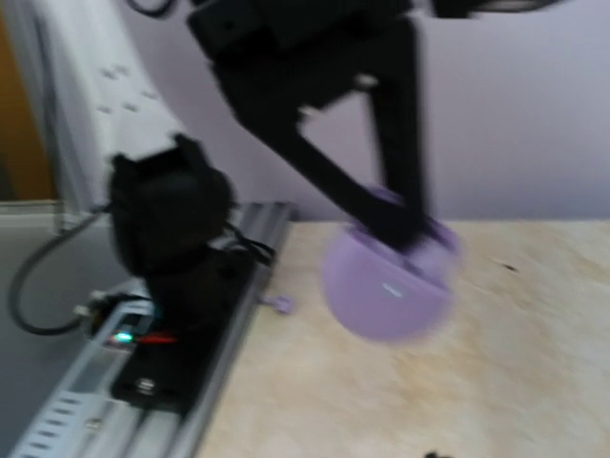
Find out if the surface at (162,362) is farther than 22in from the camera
no

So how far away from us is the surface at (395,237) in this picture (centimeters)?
17.5cm

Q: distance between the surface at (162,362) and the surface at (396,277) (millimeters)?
255mm

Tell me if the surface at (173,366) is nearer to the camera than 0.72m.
yes

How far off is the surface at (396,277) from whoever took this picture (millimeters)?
160mm

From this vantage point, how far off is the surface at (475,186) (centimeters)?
52.8cm

